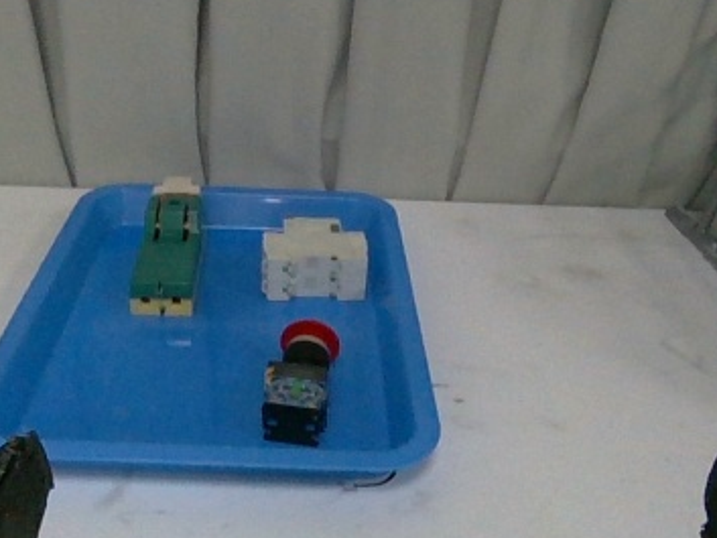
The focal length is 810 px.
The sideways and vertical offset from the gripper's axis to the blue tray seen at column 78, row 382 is 14 centimeters to the left and 25 centimeters down.
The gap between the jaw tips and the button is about 38 centimeters.
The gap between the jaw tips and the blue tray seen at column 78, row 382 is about 44 centimeters.
